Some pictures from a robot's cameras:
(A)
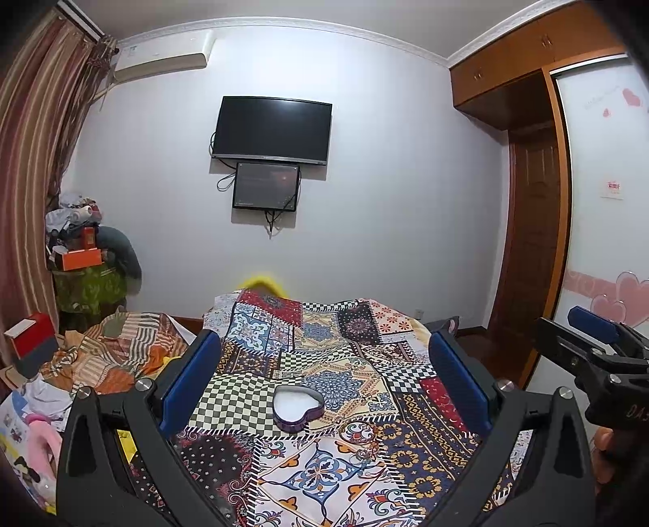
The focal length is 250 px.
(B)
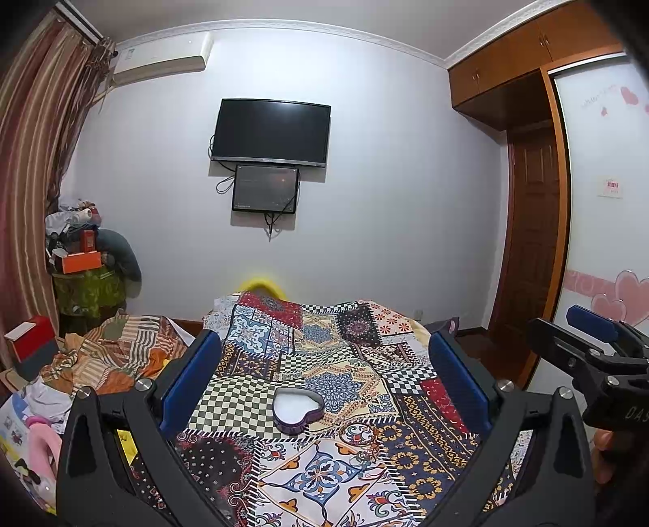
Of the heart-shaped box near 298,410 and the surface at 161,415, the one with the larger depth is the heart-shaped box near 298,410.
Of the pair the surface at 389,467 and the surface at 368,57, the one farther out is the surface at 368,57.
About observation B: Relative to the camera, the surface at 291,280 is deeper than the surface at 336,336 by 0.79 m.
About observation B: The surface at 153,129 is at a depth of 1.27 m.
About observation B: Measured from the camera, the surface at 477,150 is 1.78 m away.
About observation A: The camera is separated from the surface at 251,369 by 0.56 m.
